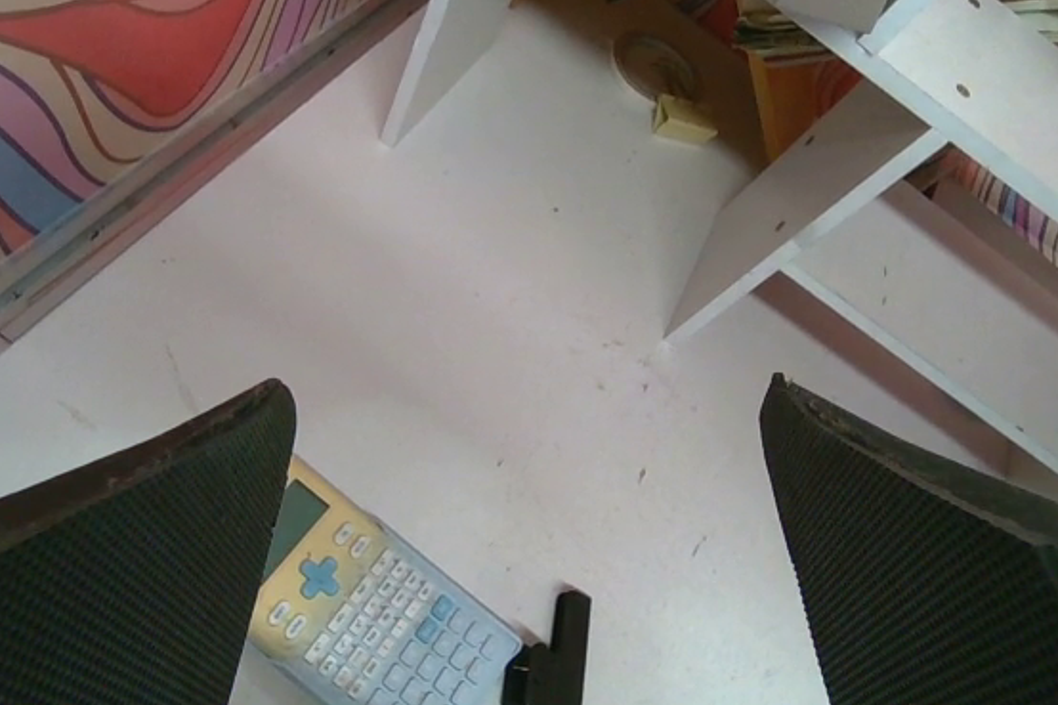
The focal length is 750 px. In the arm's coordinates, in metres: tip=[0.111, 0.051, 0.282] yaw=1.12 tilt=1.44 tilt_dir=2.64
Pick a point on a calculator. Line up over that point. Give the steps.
Calculator: at (358, 619)
Going straight down, the gripper lands at: (311, 606)
Error right in the picture ≈ 0.022 m
Error up in the picture ≈ -0.005 m
Picture right, in the arm's axes = (cos(yaw), sin(yaw)) = (cos(1.12), sin(1.12)) = (0.436, 0.900)
Picture up, in the arm's axes = (-sin(yaw), cos(yaw)) = (-0.900, 0.436)
Move = error right · picture right + error up · picture up = 0.022 · (0.436, 0.900) + (-0.005) · (-0.900, 0.436) = (0.014, 0.018) m
Goal = tip + move = (0.111, 0.051) + (0.014, 0.018) = (0.125, 0.069) m
Length of the move = √(0.014² + 0.018²) = 0.023 m
Lined up before the move (within 0.02 m)? 0.023 ≥ 0.02, so no
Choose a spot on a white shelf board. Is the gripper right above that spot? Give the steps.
White shelf board: at (898, 268)
Going straight down, the gripper lands at: (311, 606)
Error right in the picture ≈ 0.322 m
Error up in the picture ≈ 0.210 m
Picture right, in the arm's axes = (cos(yaw), sin(yaw)) = (cos(1.12), sin(1.12)) = (0.436, 0.900)
Picture up, in the arm's axes = (-sin(yaw), cos(yaw)) = (-0.900, 0.436)
Move = error right · picture right + error up · picture up = 0.322 · (0.436, 0.900) + 0.210 · (-0.900, 0.436) = (-0.049, 0.381) m
Goal = tip + move = (0.111, 0.051) + (-0.049, 0.381) = (0.062, 0.432) m
Length of the move = √((-0.049)² + 0.381²) = 0.384 m
Lined up (within 0.02 m)? 0.384 ≥ 0.02, so no
